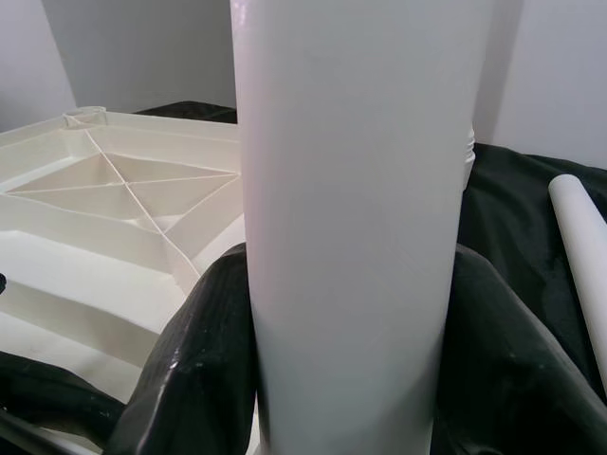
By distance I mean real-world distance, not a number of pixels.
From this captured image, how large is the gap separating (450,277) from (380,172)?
0.024m

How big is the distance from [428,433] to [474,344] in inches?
0.99

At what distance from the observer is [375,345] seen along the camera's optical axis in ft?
0.198

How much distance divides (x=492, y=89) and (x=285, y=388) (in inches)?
24.97

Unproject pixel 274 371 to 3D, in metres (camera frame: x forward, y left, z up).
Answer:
(0.067, 0.005, -0.026)

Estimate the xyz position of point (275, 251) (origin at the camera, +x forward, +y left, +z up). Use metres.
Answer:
(0.060, 0.004, -0.005)

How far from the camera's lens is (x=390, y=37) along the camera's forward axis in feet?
0.169

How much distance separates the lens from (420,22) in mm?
51

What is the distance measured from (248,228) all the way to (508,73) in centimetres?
62.6

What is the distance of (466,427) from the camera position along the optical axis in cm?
6.1

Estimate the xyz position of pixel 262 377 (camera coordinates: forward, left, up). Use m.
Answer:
(0.070, 0.008, -0.028)

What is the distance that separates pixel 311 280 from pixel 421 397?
1.20 inches

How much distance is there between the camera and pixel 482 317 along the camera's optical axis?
2.32 inches

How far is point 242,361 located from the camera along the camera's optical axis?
0.062 metres

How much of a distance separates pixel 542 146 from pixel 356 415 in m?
0.646

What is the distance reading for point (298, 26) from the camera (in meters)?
0.053

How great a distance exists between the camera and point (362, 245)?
0.186 ft

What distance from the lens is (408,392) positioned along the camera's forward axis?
0.065 metres
